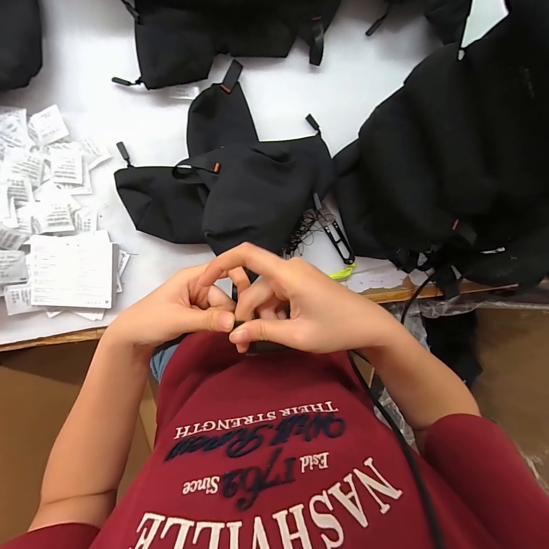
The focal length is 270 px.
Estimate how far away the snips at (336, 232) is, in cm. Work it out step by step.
Endpoints: (321, 208), (351, 265)
True span ≈ 9.7 cm
Span in the image = √((351 - 321)² + (265 - 208)²) = 64 px
Depth = focal length · true span / span in the image = 270 · 9.7 / 64 = 40.9 cm
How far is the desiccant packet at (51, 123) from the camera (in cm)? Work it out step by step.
Endpoints: (30, 132), (62, 116)
True span ≈ 4.6 cm
Span in the image = √((62 - 30)² + (132 - 116)²) = 36 px
Depth = focal length · true span / span in the image = 270 · 4.6 / 36 = 34.5 cm
